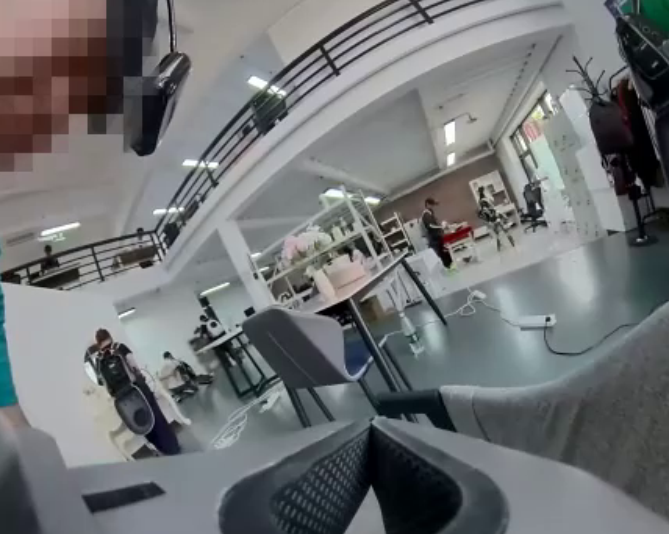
Question: Camera distance of the spot at pixel (565, 150)? Answer in m. Round it. Answer in a sentence.
Answer: The depth at the spot at pixel (565, 150) is 2.1 metres.

Question: Camera distance of the spot at pixel (224, 141)? Answer in m. Round it. Answer in a sentence.
Answer: From the lens, the spot at pixel (224, 141) is about 3.8 metres away.

Question: what is distance between the spot at pixel (565, 150) and the spot at pixel (175, 242)
Answer in m. Round it. Answer in a sentence.
Answer: From the spot at pixel (565, 150) to the spot at pixel (175, 242) it is 6.5 metres.

Question: For my depth test, please say which of the spot at pixel (358, 412) and the spot at pixel (175, 242) is the farther object. Answer in a sentence.
Answer: Comparing the spot at pixel (358, 412) with the spot at pixel (175, 242), the object at greater depth is the spot at pixel (175, 242).

Question: How far is the spot at pixel (241, 145) from where the picture was taken? Answer in m. Round it. Answer in a sentence.
Answer: The spot at pixel (241, 145) lies at roughly 3.7 metres from the camera.

Question: Can you tell if the spot at pixel (444, 395) is closer to the camera than the spot at pixel (168, 266)?
Answer: Yes.

Question: What is the distance between the spot at pixel (168, 266) and the spot at pixel (241, 145), measured point to point? Answer in m. Round it. Answer in a sentence.
Answer: distance from the spot at pixel (168, 266) to the spot at pixel (241, 145) is roughly 3.0 metres

